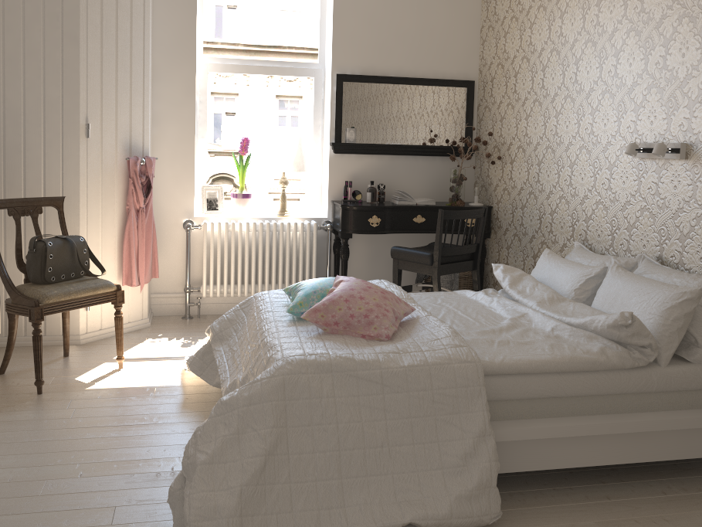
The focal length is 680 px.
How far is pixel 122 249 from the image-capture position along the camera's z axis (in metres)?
4.26

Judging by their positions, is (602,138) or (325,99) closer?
(602,138)

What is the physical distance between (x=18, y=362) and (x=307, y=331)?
1.99 m

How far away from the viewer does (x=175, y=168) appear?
15.3 feet

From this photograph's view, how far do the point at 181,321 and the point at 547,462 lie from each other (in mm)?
2898

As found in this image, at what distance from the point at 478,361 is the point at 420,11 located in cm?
331

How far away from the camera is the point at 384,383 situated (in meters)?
2.29

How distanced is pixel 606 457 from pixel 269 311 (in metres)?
1.41

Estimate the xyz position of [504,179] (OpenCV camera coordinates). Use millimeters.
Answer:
(1051, -574, 4645)

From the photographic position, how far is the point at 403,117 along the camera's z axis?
4944 millimetres

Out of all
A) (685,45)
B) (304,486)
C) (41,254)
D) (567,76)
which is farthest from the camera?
(567,76)

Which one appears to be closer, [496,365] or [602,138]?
[496,365]

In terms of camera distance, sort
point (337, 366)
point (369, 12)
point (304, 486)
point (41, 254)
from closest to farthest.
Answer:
point (304, 486) → point (337, 366) → point (41, 254) → point (369, 12)

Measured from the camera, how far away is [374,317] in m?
2.55

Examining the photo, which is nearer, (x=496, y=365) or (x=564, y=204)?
(x=496, y=365)

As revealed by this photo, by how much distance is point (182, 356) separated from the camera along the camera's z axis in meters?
3.93

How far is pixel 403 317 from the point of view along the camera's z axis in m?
2.77

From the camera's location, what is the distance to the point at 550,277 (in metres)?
3.40

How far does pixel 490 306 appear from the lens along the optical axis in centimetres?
323

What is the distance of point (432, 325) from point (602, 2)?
6.70ft

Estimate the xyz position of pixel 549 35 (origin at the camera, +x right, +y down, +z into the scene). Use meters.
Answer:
(1.19, -1.37, 3.99)

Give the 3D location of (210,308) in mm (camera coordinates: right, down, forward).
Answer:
(-996, 317, 4866)

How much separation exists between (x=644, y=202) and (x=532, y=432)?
1413 mm
